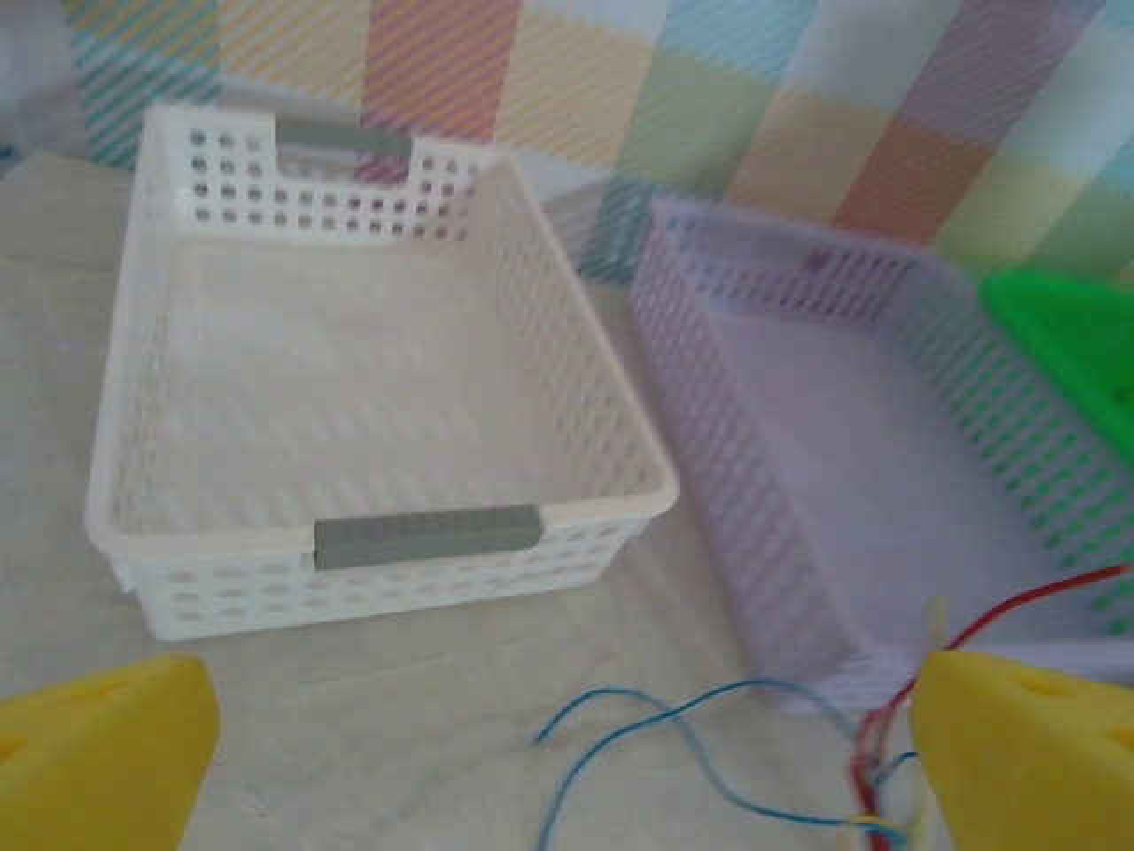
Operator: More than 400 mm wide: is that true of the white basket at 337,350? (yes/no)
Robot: no
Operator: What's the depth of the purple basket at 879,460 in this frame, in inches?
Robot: approximately 18.5 in
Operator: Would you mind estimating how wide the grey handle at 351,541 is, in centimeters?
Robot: approximately 1.6 cm
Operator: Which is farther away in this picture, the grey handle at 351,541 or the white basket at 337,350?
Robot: the white basket
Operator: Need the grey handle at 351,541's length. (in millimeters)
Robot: approximately 77 mm
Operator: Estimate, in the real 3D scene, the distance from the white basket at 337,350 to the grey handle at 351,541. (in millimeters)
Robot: approximately 199 mm
